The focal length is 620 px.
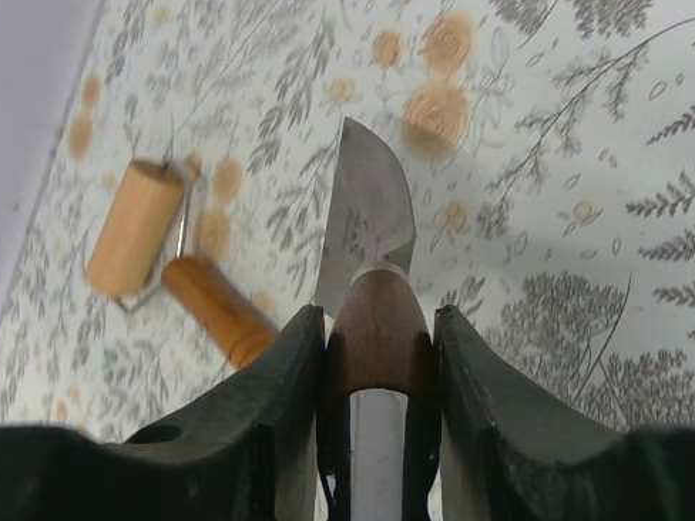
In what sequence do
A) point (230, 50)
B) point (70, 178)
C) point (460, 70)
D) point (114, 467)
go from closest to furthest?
point (114, 467) < point (460, 70) < point (230, 50) < point (70, 178)

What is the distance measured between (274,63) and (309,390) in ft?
1.065

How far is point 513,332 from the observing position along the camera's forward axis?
0.932 feet

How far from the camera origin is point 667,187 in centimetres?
24.5

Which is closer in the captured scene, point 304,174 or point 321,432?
point 321,432

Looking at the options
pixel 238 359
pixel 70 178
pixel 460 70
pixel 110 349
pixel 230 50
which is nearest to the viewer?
pixel 460 70

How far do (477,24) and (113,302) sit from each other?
0.347m

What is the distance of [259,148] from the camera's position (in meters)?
0.399

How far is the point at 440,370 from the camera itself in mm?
114

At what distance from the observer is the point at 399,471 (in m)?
0.099

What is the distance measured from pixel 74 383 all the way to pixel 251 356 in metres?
0.244

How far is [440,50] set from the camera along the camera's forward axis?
1.038ft

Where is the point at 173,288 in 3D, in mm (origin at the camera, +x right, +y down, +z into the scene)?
(-111, 18, 401)

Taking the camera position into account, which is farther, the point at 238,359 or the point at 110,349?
the point at 110,349

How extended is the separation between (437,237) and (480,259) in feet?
0.089

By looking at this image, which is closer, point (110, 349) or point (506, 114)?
point (506, 114)

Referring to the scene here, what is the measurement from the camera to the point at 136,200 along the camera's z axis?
0.415 m

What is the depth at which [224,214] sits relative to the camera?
0.416 m

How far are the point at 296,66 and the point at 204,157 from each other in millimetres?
98

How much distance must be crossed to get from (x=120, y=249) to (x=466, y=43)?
266 mm

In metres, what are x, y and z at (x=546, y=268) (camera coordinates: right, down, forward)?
(0.091, 0.004, 0.276)

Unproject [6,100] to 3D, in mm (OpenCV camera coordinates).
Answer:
(-293, -138, 540)

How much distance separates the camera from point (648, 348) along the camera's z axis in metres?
0.247
